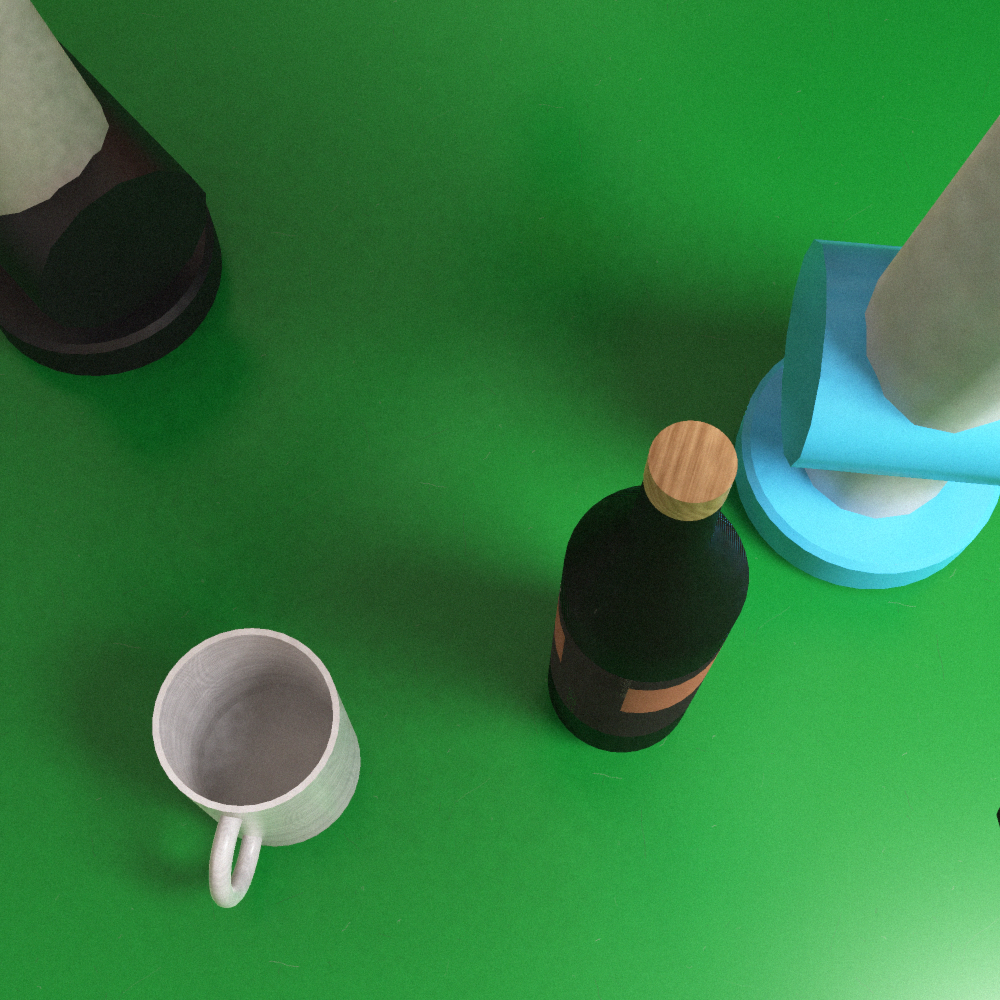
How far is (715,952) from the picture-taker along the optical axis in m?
0.708

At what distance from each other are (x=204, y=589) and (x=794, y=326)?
13.47 inches

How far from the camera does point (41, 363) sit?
0.818 m

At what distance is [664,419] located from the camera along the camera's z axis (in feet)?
2.668

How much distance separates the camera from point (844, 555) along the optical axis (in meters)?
0.747

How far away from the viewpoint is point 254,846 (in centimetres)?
69.7

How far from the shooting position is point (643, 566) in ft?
1.756

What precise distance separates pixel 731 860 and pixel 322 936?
20.9 centimetres

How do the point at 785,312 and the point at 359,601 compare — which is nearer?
the point at 359,601

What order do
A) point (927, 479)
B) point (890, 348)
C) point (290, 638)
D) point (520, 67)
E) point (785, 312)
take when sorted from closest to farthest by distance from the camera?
point (890, 348), point (290, 638), point (927, 479), point (785, 312), point (520, 67)

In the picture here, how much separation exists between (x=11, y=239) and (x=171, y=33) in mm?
262

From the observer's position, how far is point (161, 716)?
0.644 metres

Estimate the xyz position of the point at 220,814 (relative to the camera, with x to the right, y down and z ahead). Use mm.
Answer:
(-126, 141, 641)

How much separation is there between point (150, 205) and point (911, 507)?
42.3 cm

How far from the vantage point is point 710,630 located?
56.6 centimetres

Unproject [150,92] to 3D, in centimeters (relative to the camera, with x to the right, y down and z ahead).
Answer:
(-21.9, -25.5, 89.4)

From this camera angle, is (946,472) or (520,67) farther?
(520,67)
